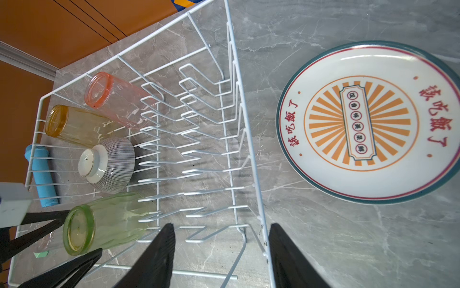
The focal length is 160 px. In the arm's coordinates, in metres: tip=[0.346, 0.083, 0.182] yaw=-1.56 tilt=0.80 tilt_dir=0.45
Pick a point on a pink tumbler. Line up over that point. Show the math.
Pink tumbler: at (112, 95)
Going straight down, the gripper lands at: (267, 200)
Gap right in the picture ≈ -0.229 m
Gap up in the picture ≈ 0.160 m
Picture right, in the arm's axes = (cos(yaw), sin(yaw)) = (cos(-1.56), sin(-1.56)) = (0.011, -1.000)
Picture up, in the arm's axes = (-sin(yaw), cos(yaw)) = (1.000, 0.011)
Move = gap right × picture right + gap up × picture up = -0.229 × (0.011, -1.000) + 0.160 × (1.000, 0.011) = (0.157, 0.231) m
Goal = tip + move = (0.346, 0.083) + (0.157, 0.231) = (0.503, 0.314) m
Distance to move = √(0.157² + 0.231²) = 0.279 m
Lined up before the move (within 0.02 m)? 0.279 ≥ 0.02, so no
